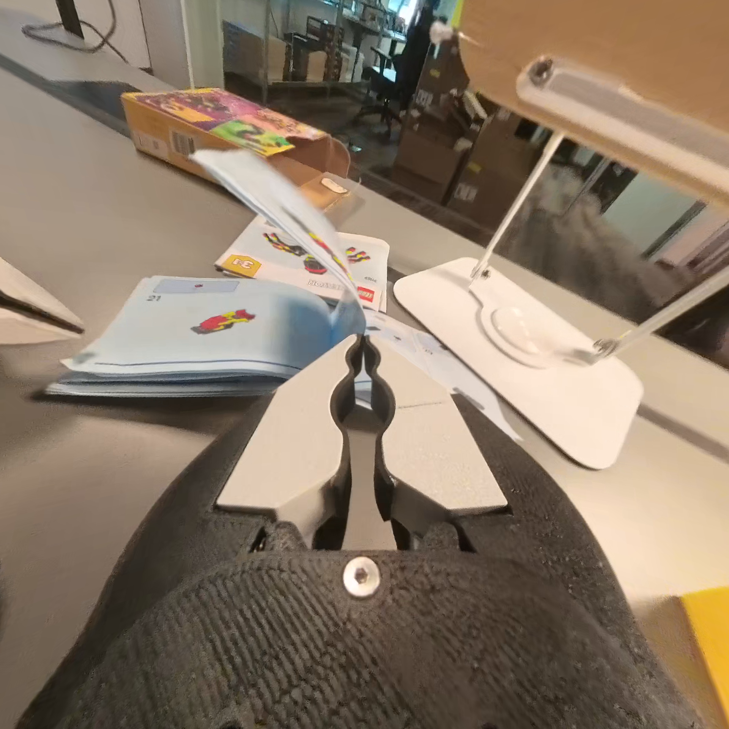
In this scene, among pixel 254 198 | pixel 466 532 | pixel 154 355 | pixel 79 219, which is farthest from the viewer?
pixel 79 219

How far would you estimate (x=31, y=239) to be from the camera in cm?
21.2

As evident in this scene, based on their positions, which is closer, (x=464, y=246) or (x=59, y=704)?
(x=59, y=704)

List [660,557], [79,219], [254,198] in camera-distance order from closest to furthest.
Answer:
[254,198], [660,557], [79,219]

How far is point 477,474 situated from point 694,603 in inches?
8.28

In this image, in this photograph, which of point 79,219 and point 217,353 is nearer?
point 217,353

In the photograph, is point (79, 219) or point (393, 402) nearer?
point (393, 402)

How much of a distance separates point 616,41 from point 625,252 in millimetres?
3839

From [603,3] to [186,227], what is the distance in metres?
0.312

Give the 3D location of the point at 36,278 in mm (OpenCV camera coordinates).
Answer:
(-207, -54, 193)

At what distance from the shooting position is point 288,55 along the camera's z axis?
9.704 feet

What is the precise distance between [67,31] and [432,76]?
138.33 inches

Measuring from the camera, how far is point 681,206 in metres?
2.876

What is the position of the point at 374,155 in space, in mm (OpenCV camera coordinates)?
(95, -1980, 2898)

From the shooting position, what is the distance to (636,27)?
165mm

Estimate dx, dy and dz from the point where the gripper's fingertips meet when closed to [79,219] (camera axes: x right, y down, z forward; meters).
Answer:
(-0.220, -0.098, 0.082)

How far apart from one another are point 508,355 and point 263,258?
229 mm

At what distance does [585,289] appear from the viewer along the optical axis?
7.166 ft

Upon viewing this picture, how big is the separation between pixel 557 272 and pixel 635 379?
239.0cm

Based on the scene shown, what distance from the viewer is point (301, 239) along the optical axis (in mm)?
132

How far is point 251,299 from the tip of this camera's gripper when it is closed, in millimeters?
98

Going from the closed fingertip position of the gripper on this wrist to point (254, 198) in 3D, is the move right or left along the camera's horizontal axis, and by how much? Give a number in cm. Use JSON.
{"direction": "left", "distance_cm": 4.5}

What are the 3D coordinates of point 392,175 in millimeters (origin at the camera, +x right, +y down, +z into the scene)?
(225, -1538, 2496)

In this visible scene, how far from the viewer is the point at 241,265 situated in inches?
9.86

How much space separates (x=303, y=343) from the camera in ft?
0.628

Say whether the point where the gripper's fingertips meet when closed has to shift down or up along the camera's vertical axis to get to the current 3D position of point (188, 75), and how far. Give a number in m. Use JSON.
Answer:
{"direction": "up", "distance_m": 2.316}

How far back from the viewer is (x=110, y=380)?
15.5 centimetres
